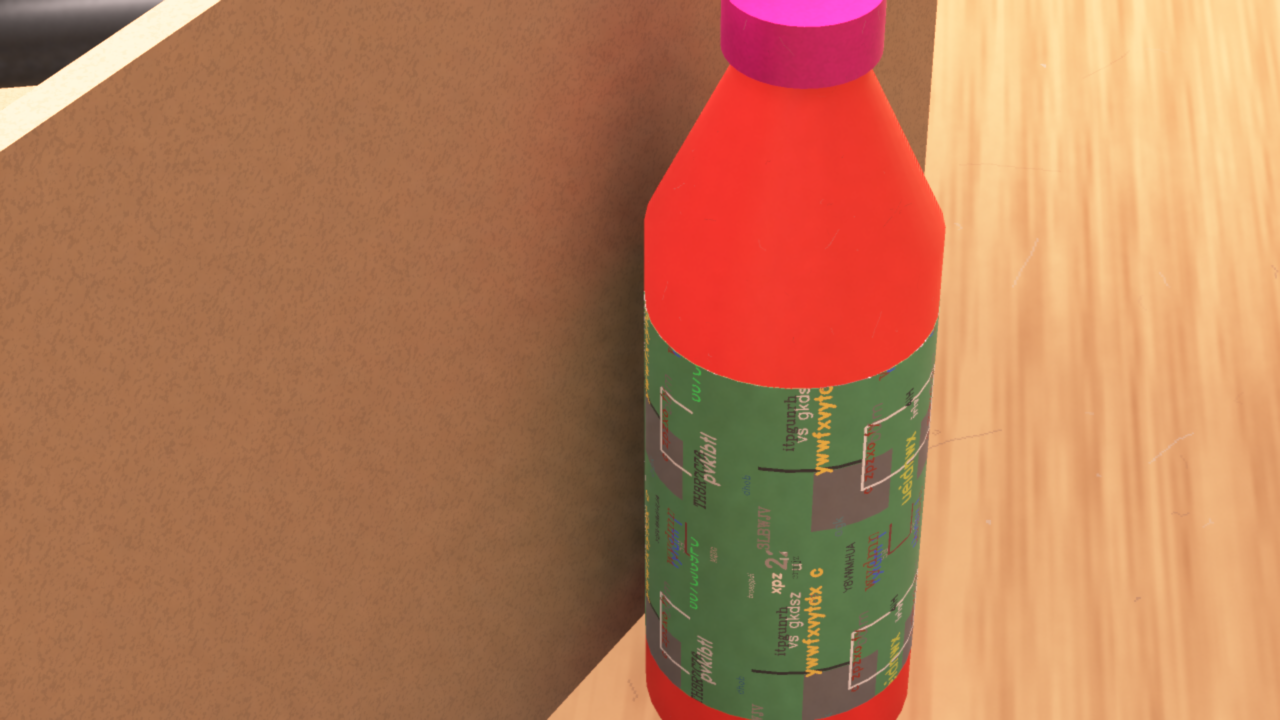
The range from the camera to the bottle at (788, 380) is 51.6 cm.
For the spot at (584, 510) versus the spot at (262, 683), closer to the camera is the spot at (262, 683).
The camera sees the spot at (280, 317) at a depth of 45.0 cm.
